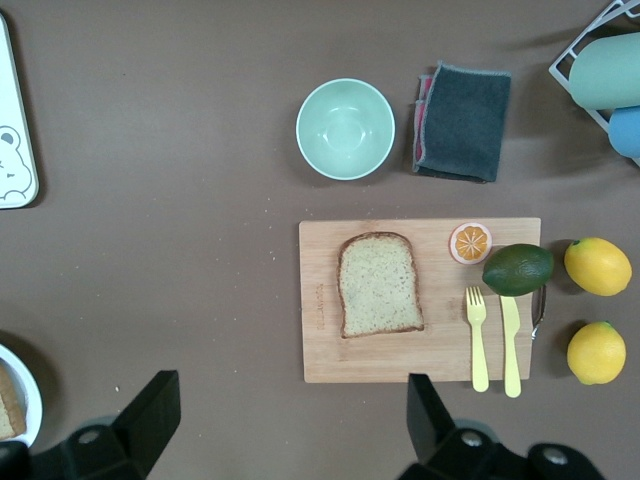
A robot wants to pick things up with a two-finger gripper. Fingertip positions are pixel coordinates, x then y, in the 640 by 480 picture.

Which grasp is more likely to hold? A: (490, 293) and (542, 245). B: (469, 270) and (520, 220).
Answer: A

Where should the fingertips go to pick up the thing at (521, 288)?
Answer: [[488, 291], [542, 245]]

